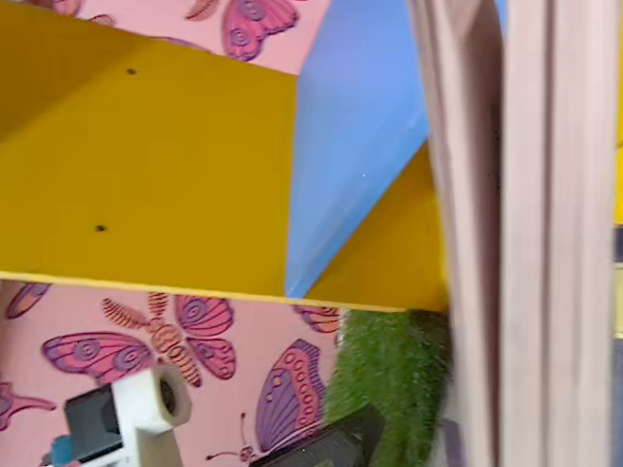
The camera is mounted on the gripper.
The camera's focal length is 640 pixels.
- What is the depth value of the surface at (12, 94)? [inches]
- 21.6 in
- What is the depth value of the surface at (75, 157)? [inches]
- 21.3 in
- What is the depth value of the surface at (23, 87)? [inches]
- 21.8 in
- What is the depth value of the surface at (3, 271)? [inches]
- 19.7 in
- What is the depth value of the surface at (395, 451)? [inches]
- 22.6 in
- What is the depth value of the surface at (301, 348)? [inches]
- 37.3 in
